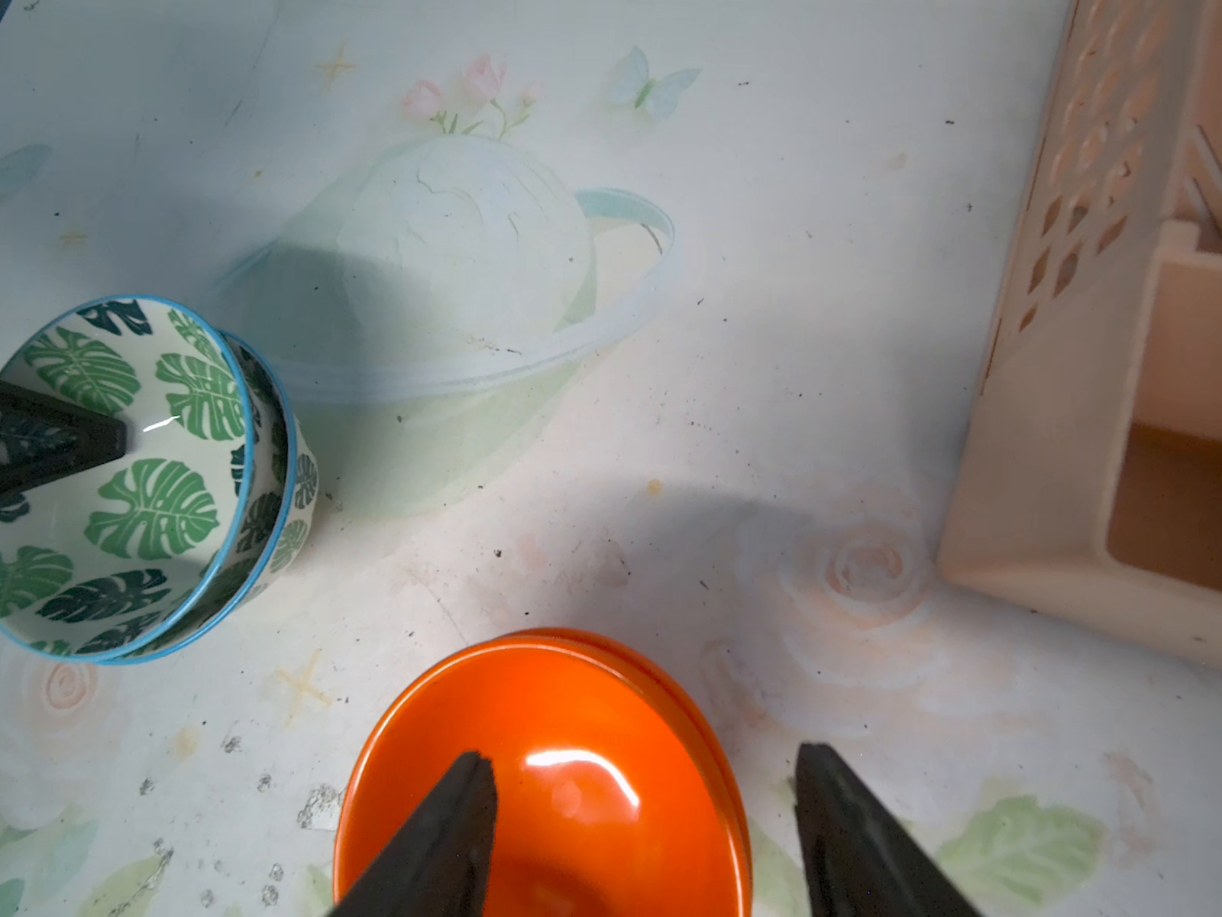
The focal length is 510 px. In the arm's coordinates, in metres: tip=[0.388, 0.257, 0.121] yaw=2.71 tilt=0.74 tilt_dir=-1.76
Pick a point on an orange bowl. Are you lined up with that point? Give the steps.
Orange bowl: pixel (616, 851)
Where the gripper would land if it went straight down: (660, 720)
Offset right in the picture ≈ -0.021 m
Offset up in the picture ≈ -0.045 m
Picture right, in the arm's axes = (cos(yaw), sin(yaw)) = (cos(2.71), sin(2.71)) = (-0.908, 0.418)
Picture up, in the arm's axes = (-sin(yaw), cos(yaw)) = (-0.418, -0.908)
Move = offset right × picture right + offset up × picture up = -0.021 × (-0.908, 0.418) + (-0.045) × (-0.418, -0.908) = (0.038, 0.032) m
Goal = tip + move = (0.388, 0.257) + (0.038, 0.032) = (0.426, 0.289) m
Distance to move = √(0.038² + 0.032²) = 0.050 m
Lined up (within 0.02 m)? 0.050 ≥ 0.02, so no
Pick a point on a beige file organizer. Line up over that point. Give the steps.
Beige file organizer: pixel (1191, 256)
Where the gripper would land if it went straight down: (660, 720)
Offset right in the picture ≈ 0.117 m
Offset up in the picture ≈ 0.093 m
Picture right, in the arm's axes = (cos(yaw), sin(yaw)) = (cos(2.71), sin(2.71)) = (-0.908, 0.418)
Picture up, in the arm's axes = (-sin(yaw), cos(yaw)) = (-0.418, -0.908)
Move = offset right × picture right + offset up × picture up = 0.117 × (-0.908, 0.418) + 0.093 × (-0.418, -0.908) = (-0.145, -0.036) m
Goal = tip + move = (0.388, 0.257) + (-0.145, -0.036) = (0.243, 0.221) m
Distance to move = √((-0.145)² + (-0.036)²) = 0.149 m
Lined up before moving (within 0.02 m)? 0.149 ≥ 0.02, so no
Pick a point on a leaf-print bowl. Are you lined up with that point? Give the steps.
Leaf-print bowl: pixel (92, 562)
Where the gripper would land if it went straight down: (660, 720)
Offset right in the picture ≈ -0.241 m
Offset up in the picture ≈ 0.041 m
Picture right, in the arm's axes = (cos(yaw), sin(yaw)) = (cos(2.71), sin(2.71)) = (-0.908, 0.418)
Picture up, in the arm's axes = (-sin(yaw), cos(yaw)) = (-0.418, -0.908)
Move = offset right × picture right + offset up × picture up = -0.241 × (-0.908, 0.418) + 0.041 × (-0.418, -0.908) = (0.202, -0.138) m
Goal = tip + move = (0.388, 0.257) + (0.202, -0.138) = (0.590, 0.119) m
Distance to move = √(0.202² + (-0.138)²) = 0.245 m
Lined up (within 0.02 m)? 0.245 ≥ 0.02, so no
